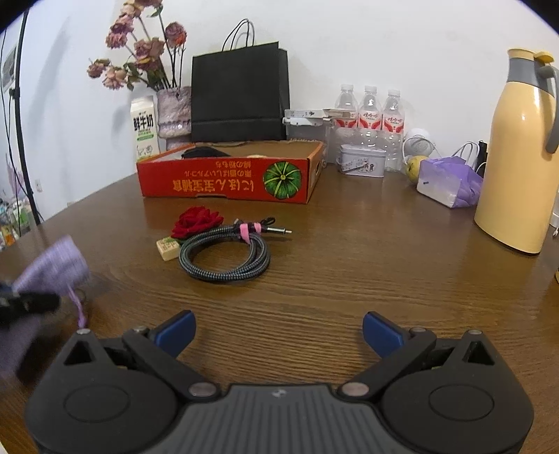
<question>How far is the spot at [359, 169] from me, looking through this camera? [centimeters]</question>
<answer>I'd say 55.1 centimeters.</answer>
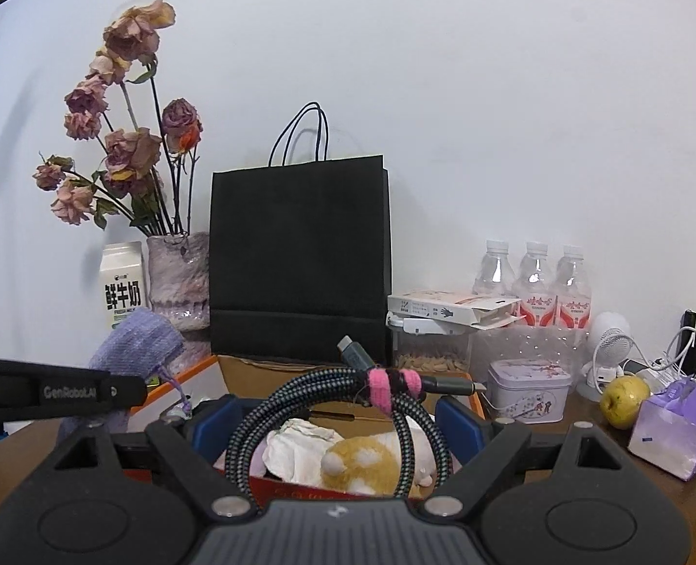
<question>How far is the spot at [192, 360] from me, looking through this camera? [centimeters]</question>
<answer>I'd say 51.9 centimeters.</answer>
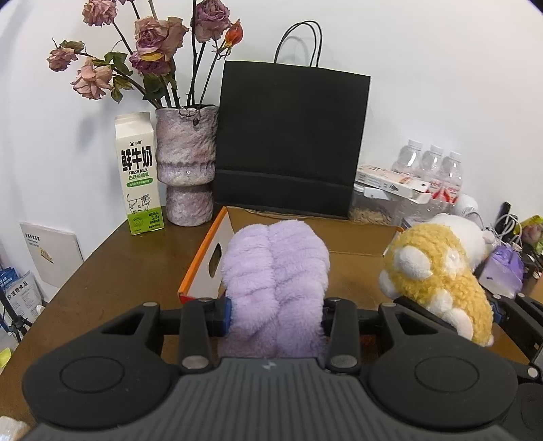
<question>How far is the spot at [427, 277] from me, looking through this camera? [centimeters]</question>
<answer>I'd say 12.9 centimeters.</answer>
